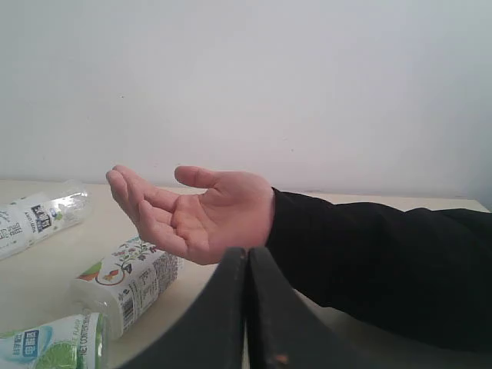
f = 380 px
Along the gripper's pointing direction, how far is the fingertip plane from the black sleeve at <377, 265>? around 14.4 cm
Where does the black sleeve at <377, 265> sit laterally compared with the fingertips? 10.1 cm to the right
